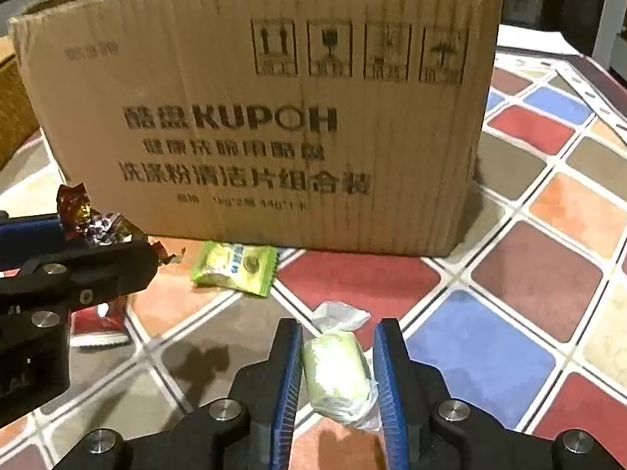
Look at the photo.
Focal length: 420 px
**How broad is the green packet? Answer in centimetres.**
2.5 cm

**How far is the cardboard box @ (288,92) from where the picture was taken?
[a] 16.5 cm
[b] 23.9 cm
[c] 11.4 cm
[d] 34.7 cm**
[a]

